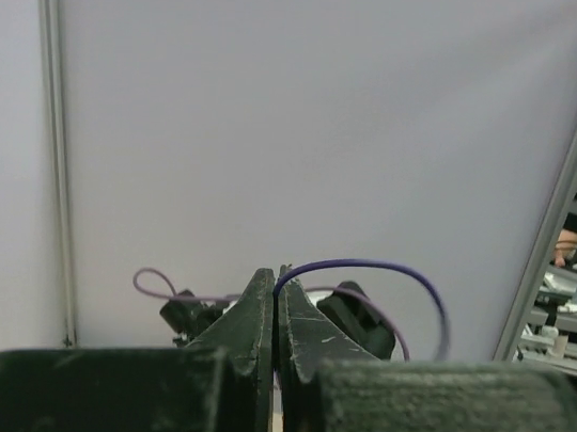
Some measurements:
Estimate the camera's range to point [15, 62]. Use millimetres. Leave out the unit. 790
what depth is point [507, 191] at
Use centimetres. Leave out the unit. 75.6
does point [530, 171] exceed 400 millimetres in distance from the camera yep
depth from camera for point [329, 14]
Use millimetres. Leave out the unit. 730
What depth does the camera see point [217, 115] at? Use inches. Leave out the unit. 32.8
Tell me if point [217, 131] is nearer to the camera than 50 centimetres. nope
